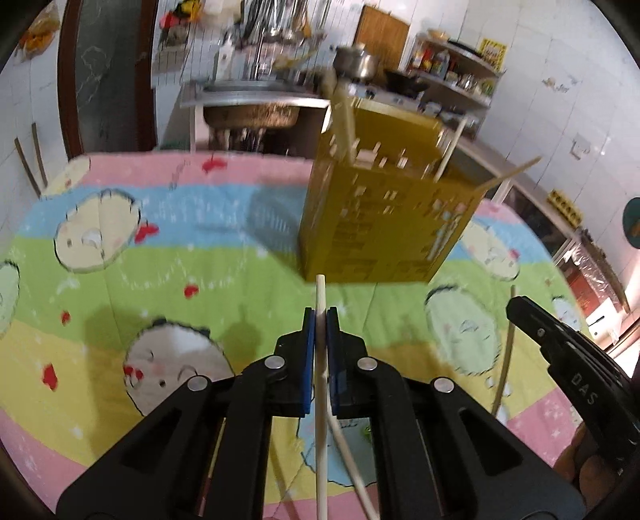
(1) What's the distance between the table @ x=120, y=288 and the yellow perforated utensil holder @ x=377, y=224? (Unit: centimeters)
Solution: 24.4cm
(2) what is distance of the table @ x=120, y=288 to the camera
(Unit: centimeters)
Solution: 17.7cm
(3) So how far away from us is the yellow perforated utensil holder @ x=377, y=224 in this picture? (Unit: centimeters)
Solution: 19.8cm
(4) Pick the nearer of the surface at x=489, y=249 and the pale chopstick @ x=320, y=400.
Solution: the pale chopstick @ x=320, y=400
